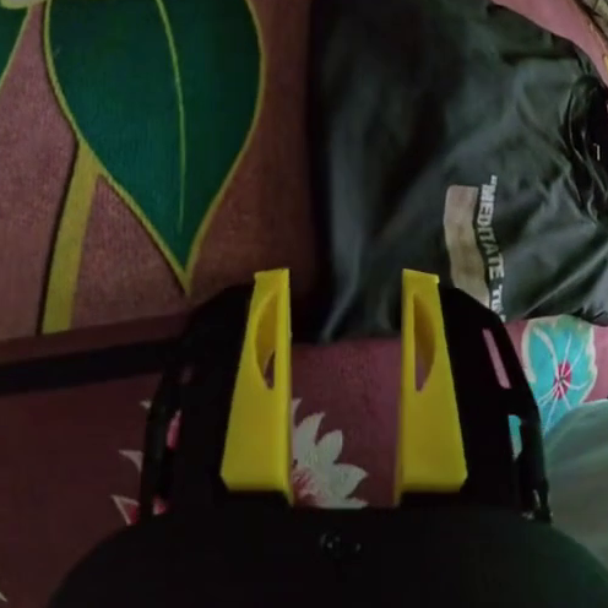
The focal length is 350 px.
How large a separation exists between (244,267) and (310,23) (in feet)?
0.53

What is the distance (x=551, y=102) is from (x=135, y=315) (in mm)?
373

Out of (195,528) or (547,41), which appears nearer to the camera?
(195,528)

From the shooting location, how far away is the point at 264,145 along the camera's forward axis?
0.17 meters

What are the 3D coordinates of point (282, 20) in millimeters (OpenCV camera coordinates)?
(-19, -175, 171)

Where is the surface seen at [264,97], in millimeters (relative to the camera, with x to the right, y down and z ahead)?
(-25, -115, 173)

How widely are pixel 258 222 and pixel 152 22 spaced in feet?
0.45

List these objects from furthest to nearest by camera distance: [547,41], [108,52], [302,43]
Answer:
[547,41] → [302,43] → [108,52]

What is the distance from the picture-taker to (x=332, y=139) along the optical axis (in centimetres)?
17.5

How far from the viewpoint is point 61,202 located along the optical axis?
14.4 centimetres

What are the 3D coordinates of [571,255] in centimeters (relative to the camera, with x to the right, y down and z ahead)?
(24.3, -4.1, 25.1)

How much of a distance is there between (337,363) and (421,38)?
22.3cm

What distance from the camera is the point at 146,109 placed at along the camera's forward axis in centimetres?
15.5

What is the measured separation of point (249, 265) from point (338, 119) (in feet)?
0.31

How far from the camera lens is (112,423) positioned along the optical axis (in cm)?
15.6

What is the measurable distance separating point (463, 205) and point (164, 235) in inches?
7.22

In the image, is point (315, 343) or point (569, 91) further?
point (569, 91)

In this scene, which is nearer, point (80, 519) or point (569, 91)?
point (80, 519)

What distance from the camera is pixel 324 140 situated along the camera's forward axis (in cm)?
17.4

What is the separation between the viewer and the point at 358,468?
203 millimetres

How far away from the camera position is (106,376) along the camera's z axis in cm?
15.4

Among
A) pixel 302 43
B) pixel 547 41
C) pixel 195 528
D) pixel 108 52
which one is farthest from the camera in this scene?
pixel 547 41

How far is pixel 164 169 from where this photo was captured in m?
0.16
